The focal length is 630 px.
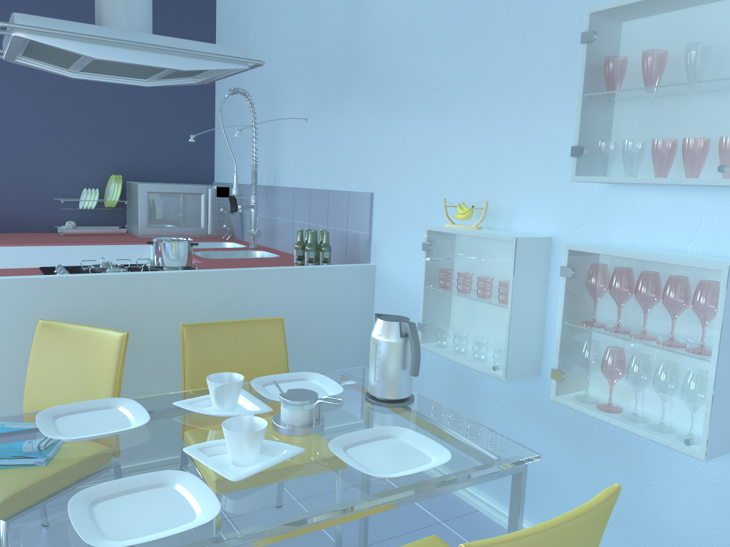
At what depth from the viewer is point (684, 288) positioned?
146cm

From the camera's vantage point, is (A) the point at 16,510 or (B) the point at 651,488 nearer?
(A) the point at 16,510

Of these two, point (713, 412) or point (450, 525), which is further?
point (450, 525)

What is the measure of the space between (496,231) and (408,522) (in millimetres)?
1055

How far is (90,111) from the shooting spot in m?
4.13

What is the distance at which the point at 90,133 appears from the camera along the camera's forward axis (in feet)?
13.6

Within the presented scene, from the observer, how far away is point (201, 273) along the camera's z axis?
2420mm

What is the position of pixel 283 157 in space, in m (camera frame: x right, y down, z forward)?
(-0.47, -0.66, 3.62)

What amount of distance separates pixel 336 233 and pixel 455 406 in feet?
3.62

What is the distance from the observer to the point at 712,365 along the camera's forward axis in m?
1.41

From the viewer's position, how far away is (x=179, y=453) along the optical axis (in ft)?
4.31

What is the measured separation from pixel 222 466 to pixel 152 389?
1.28 metres

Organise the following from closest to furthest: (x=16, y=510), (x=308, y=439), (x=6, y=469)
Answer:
(x=16, y=510)
(x=6, y=469)
(x=308, y=439)

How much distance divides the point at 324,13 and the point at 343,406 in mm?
2246

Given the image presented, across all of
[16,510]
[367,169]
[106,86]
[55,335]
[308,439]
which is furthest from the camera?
[106,86]

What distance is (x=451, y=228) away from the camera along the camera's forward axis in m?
2.15

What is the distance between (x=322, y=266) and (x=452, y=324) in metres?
0.77

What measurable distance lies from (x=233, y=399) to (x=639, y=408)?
1.00 meters

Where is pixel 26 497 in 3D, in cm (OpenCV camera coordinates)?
(-59, 39, 111)

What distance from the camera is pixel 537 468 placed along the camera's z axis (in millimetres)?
2072

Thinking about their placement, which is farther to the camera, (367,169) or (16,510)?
(367,169)

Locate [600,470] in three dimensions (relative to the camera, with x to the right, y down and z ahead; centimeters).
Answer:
(69, 58, 186)

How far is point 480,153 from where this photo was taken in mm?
2244
